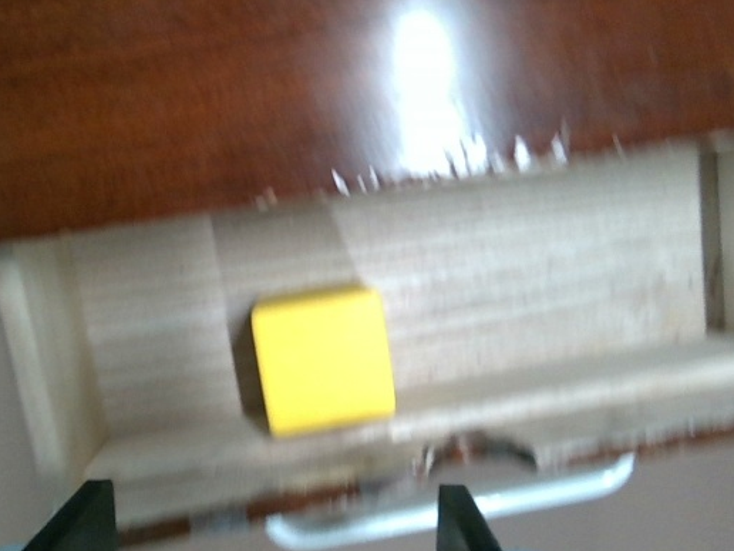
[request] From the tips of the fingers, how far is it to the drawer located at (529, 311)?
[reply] about 0.161 m
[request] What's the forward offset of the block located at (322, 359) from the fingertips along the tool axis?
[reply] about 0.052 m
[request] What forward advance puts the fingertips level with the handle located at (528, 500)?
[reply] about 0.078 m
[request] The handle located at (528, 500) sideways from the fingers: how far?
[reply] right by 0.107 m
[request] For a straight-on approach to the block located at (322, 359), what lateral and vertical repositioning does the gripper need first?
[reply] right by 0.013 m, then up by 0.030 m
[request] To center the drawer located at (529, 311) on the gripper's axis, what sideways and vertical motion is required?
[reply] right by 0.114 m, then up by 0.041 m
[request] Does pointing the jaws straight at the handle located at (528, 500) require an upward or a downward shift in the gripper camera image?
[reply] down
